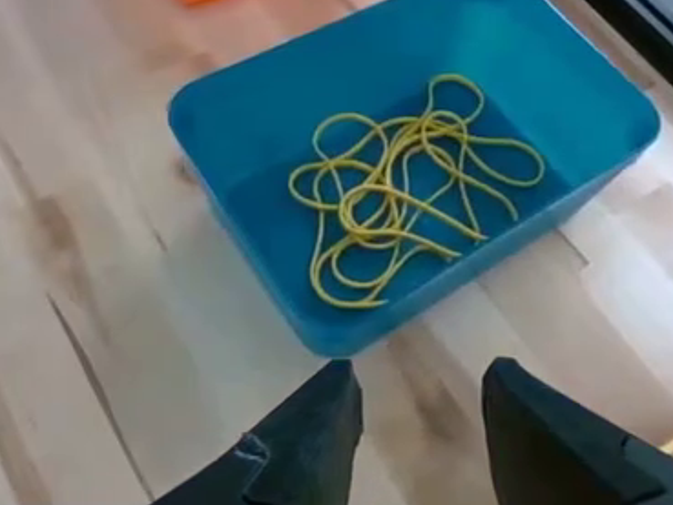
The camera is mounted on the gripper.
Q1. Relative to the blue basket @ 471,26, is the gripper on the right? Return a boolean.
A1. false

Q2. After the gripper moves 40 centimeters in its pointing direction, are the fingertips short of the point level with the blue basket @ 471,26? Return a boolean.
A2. false

